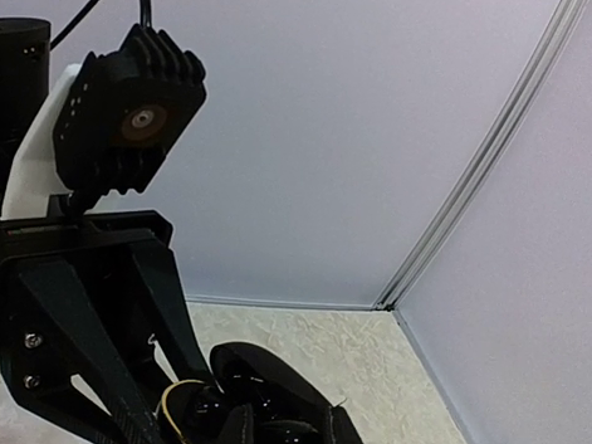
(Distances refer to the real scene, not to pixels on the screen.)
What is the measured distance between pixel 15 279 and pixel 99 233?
0.146ft

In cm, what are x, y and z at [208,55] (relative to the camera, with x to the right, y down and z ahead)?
(-10.2, -19.2, 46.5)

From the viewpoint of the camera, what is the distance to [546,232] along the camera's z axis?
0.596m

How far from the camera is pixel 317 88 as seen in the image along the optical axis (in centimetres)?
53.8

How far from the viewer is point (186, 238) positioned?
619 millimetres

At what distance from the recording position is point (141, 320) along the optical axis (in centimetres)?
15.9

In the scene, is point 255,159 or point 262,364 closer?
point 262,364

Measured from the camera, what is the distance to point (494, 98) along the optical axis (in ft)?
2.125

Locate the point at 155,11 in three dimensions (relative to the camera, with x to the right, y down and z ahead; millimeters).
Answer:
(-154, -230, 414)

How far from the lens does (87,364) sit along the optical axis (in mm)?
112

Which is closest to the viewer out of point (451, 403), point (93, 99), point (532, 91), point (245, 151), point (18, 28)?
point (93, 99)

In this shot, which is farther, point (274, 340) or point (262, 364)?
point (274, 340)

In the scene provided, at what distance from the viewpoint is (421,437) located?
58.5cm

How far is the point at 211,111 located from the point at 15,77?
362 millimetres

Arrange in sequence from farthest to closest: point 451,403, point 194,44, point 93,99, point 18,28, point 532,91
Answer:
point 451,403
point 532,91
point 194,44
point 18,28
point 93,99

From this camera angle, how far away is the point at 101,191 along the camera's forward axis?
0.438 feet

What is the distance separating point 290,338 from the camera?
659mm

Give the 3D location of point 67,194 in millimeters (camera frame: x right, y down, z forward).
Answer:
(-89, -10, 150)

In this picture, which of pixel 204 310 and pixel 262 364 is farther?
pixel 204 310

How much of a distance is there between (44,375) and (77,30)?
1.326 ft

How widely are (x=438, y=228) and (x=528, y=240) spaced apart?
18.9cm

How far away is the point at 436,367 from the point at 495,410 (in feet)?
0.488

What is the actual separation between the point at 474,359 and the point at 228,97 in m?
0.579
